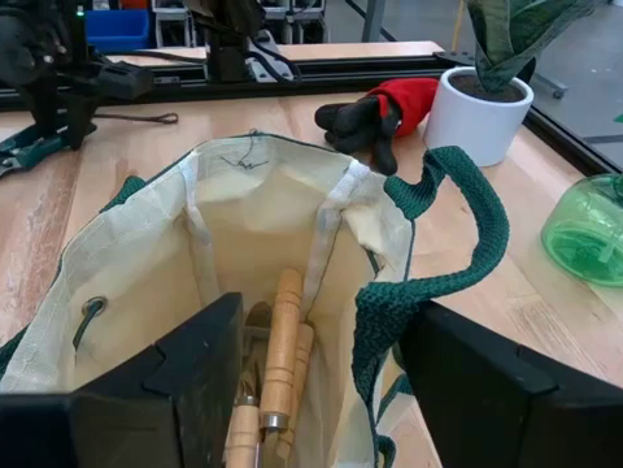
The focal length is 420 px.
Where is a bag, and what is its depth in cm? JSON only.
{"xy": [268, 203], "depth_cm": 20.3}
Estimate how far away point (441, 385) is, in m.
0.082
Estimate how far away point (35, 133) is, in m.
0.444
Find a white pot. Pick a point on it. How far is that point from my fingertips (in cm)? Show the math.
Where the fingertips would meet: at (318, 308), depth ≈ 10.9 cm
White pot: at (473, 124), depth ≈ 43.4 cm
Forward = object depth - fingertip depth = 43.4 - 10.9 = 32.5 cm
Right of the fingertips ≈ 19.2 cm
Down from the fingertips ≈ -13.5 cm
Straight-line distance = sqrt(forward^2 + right^2 + down^2) = sqrt(32.5^2 + 19.2^2 + (-13.5)^2) = 40.1 cm
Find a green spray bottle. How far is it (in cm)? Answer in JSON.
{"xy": [614, 233], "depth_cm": 32.2}
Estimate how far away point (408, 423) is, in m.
0.257
